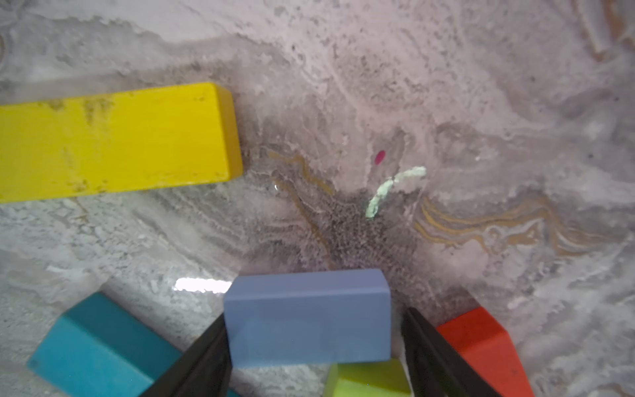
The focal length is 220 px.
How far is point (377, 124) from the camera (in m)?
0.082
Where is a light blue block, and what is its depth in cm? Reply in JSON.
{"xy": [298, 317], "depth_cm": 8.0}
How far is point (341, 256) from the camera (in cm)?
9.2
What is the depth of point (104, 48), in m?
0.078
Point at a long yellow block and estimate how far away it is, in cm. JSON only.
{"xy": [148, 138], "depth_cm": 7.0}
